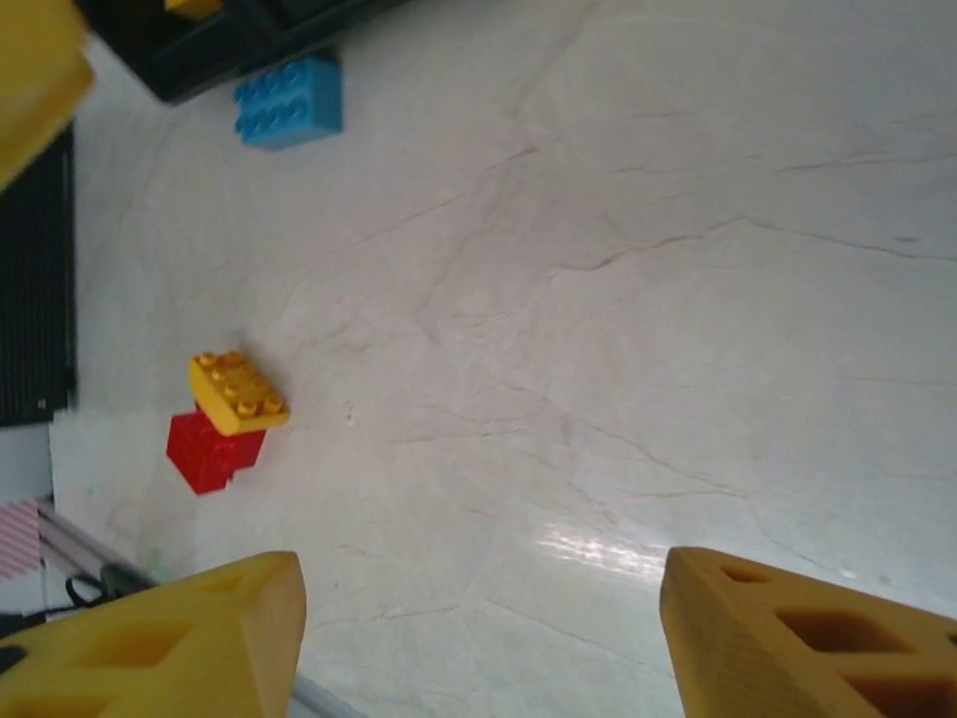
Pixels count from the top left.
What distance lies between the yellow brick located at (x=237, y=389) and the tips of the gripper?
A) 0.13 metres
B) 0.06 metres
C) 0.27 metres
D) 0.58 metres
C) 0.27 metres
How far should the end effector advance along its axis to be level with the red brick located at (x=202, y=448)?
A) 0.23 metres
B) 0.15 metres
A) 0.23 metres
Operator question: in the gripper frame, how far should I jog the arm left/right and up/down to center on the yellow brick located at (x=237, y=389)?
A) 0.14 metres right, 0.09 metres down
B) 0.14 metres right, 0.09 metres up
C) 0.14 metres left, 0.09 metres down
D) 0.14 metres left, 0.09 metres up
C) 0.14 metres left, 0.09 metres down
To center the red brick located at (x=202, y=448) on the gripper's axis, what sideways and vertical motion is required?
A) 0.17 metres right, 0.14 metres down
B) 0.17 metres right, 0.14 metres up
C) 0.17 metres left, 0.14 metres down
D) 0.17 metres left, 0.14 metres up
C) 0.17 metres left, 0.14 metres down
